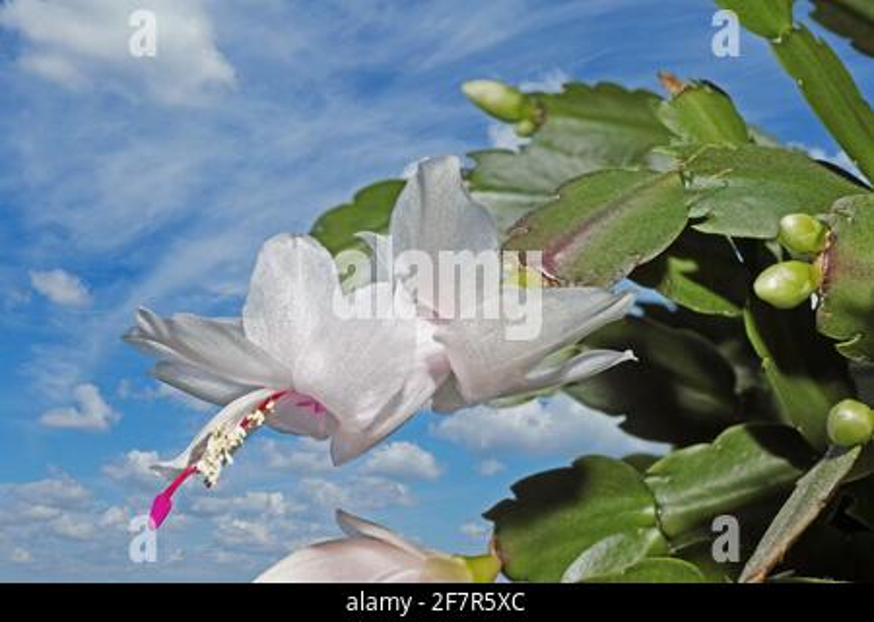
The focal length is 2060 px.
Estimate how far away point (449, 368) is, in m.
0.39
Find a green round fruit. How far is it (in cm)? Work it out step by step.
Pixel: (787, 284)
Endpoints: (756, 292), (820, 276)
Apparent span = sqrt((820 - 756)^2 + (292 - 276)^2) = 66 px
Actual span: about 1.3 cm
Depth = focal length * actual span / apparent span = 2060 * 1.3 / 66 = 40.6 cm
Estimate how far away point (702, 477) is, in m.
0.46
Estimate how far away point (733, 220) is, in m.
0.43
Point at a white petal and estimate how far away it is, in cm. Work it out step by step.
Pixel: (521, 356)
Endpoints: (453, 372), (628, 294)
Apparent span = sqrt((628 - 453)^2 + (372 - 294)^2) = 192 px
Actual span: about 3.5 cm
Depth = focal length * actual span / apparent span = 2060 * 3.5 / 192 = 37.6 cm
